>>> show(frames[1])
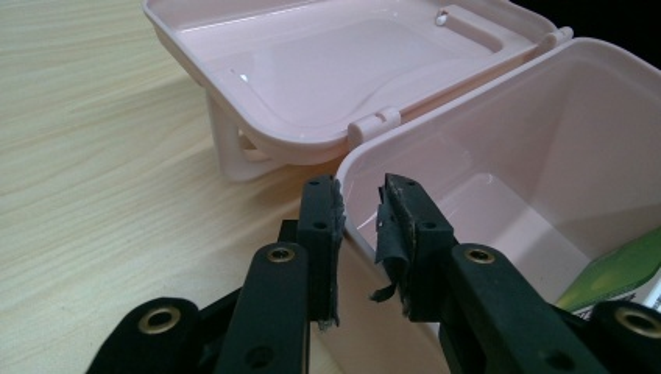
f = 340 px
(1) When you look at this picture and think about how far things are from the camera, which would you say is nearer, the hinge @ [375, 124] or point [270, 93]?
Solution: Pretty sure it's the hinge @ [375, 124].
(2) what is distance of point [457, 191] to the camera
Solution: Point [457, 191] sits about 27.9 cm away.
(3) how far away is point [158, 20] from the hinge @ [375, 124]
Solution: Close to 13.7 cm.
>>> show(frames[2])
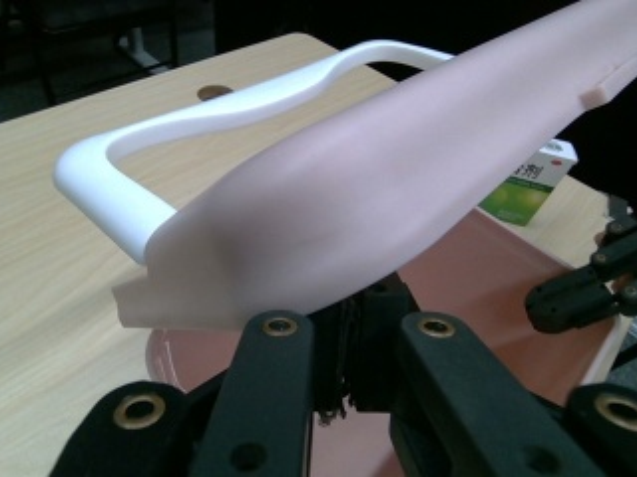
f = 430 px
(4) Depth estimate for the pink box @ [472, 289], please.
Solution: It's roughly 31.7 cm from the lens.
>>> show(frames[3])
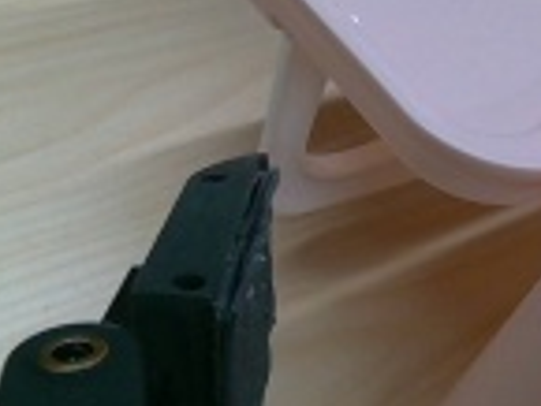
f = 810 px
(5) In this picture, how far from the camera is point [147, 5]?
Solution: About 34.6 cm from the camera.
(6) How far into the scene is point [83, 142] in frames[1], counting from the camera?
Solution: Somewhere near 24.9 cm.
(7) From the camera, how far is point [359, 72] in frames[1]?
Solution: 20.3 cm, roughly.
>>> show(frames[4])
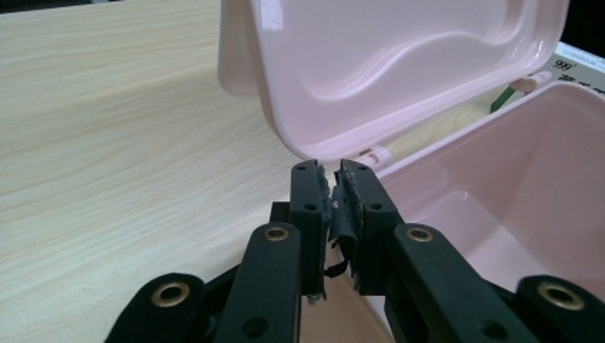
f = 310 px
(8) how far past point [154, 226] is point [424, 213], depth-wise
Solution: 4.1 cm farther.
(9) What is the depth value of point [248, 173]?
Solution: The camera is 26.8 cm from point [248, 173].
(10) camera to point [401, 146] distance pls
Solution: Around 32.2 cm.
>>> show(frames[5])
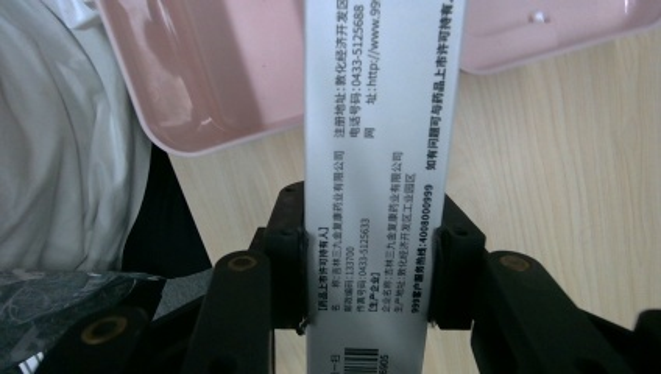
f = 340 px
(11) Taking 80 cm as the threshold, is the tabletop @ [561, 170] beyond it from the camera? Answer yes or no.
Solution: no
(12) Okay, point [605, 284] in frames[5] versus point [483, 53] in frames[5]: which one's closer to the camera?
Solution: That would be point [483, 53] in frames[5].
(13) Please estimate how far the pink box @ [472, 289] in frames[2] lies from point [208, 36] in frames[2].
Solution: My estimate is 209.2 cm.
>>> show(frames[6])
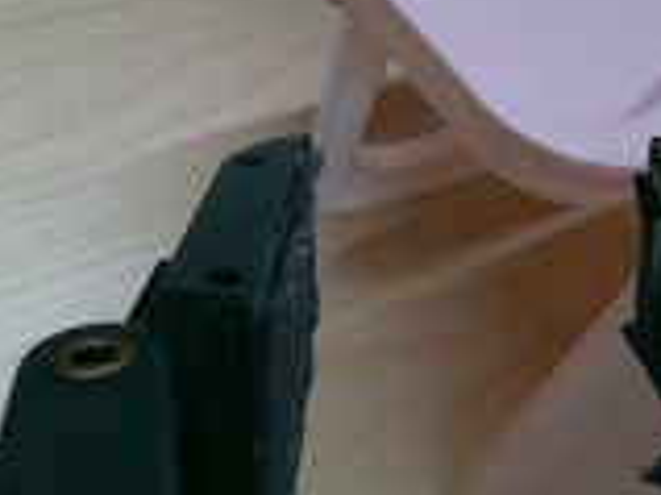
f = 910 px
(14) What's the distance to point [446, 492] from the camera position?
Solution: Somewhere near 25.3 cm.
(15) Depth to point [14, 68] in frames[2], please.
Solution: Roughly 157.0 cm.
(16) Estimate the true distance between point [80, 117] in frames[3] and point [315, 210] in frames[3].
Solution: approx 9.3 cm
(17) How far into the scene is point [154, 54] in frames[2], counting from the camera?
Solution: The camera is 178.3 cm from point [154, 54] in frames[2].
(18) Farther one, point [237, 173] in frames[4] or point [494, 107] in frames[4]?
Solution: That would be point [494, 107] in frames[4].
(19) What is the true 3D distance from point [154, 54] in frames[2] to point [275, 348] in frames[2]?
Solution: I'd say 201.2 cm.
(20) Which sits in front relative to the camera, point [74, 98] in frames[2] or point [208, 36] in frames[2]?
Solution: point [74, 98] in frames[2]
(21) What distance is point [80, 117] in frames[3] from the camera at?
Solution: Roughly 30.4 cm from the viewpoint.
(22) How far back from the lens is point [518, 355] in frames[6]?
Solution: Looks like 28.2 cm.
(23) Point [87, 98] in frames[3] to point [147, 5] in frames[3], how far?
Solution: About 6.0 cm.
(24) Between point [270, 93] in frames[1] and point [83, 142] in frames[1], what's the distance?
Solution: 16.7 cm
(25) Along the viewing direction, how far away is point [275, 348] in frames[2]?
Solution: The depth is 6.8 cm.
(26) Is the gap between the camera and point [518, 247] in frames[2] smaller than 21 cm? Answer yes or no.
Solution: no
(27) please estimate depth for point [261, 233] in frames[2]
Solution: Depth: 7.9 cm.
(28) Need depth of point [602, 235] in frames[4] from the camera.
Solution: I'd say 22.0 cm.
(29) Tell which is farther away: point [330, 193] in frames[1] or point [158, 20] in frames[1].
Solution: Point [158, 20] in frames[1], it's more distant.
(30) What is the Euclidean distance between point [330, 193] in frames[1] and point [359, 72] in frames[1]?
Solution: Close to 13.2 cm.
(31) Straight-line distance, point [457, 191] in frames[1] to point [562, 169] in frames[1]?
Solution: Approximately 7.5 cm.
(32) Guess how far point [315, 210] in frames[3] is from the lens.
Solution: It's roughly 29.5 cm from the lens.
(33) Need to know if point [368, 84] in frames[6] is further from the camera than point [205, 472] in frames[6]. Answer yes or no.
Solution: yes
